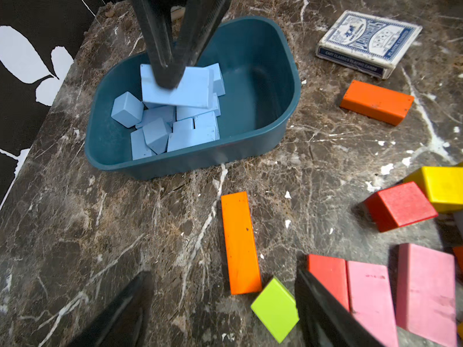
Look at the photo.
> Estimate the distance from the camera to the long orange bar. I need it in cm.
Along the camera's viewing axis, the long orange bar is 19.2 centimetres out.
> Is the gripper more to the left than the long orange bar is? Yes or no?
yes
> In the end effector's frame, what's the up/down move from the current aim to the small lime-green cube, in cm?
The up/down offset of the small lime-green cube from the tool axis, in the end effector's frame, is 7.5 centimetres down.
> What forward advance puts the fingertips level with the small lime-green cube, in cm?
Measured along the approach axis, the fingertips are short of the small lime-green cube by 2.7 centimetres.
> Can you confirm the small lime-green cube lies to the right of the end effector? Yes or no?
yes
